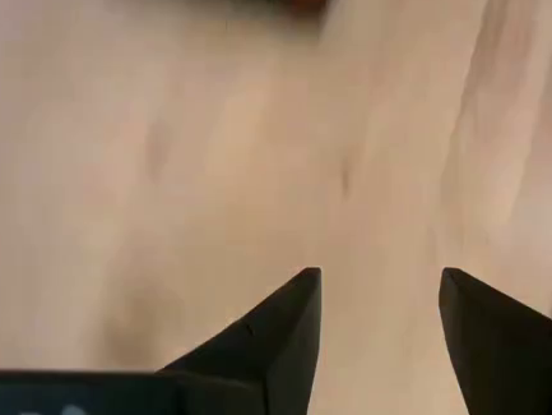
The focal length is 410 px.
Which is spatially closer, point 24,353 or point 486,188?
point 24,353

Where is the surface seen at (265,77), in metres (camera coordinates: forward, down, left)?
(0.203, -0.063, 0.004)

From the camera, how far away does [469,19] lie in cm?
21.6

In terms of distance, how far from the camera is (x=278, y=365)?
6.4 centimetres

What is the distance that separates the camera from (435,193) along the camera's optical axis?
21.2 cm

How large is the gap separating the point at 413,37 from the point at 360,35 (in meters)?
0.030

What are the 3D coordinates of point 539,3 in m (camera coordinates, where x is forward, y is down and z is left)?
(0.221, -0.119, -0.153)

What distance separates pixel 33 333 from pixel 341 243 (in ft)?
0.464

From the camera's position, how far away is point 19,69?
192mm

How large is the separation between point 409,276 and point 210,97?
0.133m

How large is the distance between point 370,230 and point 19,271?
0.519ft

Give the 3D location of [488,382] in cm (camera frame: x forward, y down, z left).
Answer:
(6.6, 3.0, -3.6)

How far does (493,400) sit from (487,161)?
0.595ft

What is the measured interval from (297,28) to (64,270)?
0.509 feet

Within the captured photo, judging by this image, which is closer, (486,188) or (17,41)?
(17,41)

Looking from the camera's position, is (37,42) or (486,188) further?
(486,188)

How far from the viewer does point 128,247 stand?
0.195 m

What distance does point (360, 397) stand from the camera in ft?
0.672

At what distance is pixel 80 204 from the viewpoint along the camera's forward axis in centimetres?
19.3

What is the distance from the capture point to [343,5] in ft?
0.682

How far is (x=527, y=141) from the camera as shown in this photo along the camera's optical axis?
0.718ft
